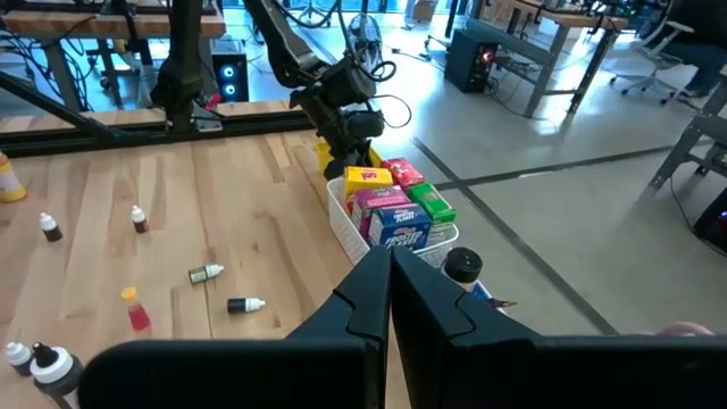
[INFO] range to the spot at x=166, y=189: 68 centimeters
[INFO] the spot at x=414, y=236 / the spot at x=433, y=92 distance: 320 centimeters
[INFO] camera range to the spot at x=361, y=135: 65 centimeters
